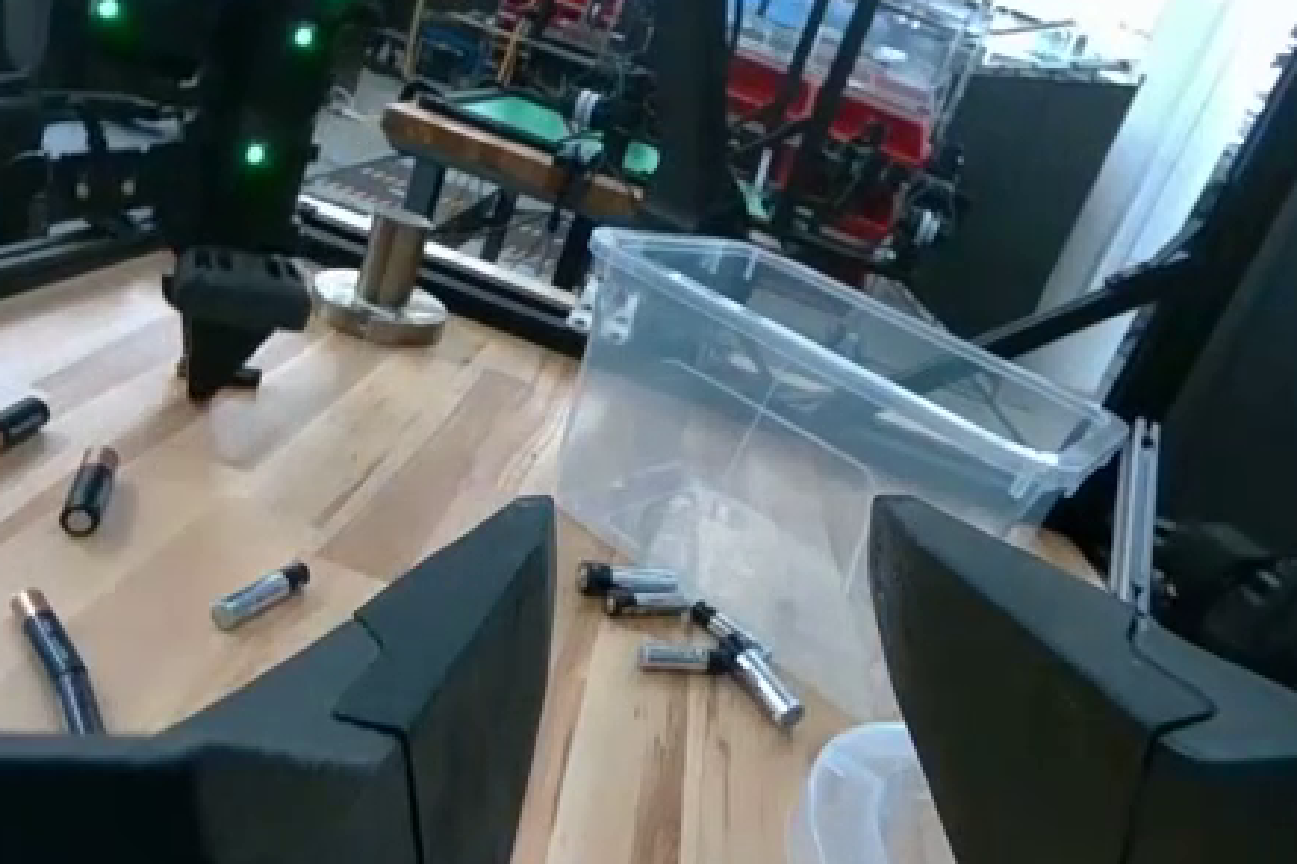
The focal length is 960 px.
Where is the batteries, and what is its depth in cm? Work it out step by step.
Location: (257, 594)
Edges: (213, 620), (308, 572)
Apparent span = √((308 - 213)² + (620 - 572)²) = 106 px
True span ≈ 4.1 cm
Depth = focal length · true span / apparent span = 960 · 4.1 / 106 = 37.1 cm
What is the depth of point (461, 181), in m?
2.077
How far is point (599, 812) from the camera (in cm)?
33.2
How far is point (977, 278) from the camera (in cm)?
399.2
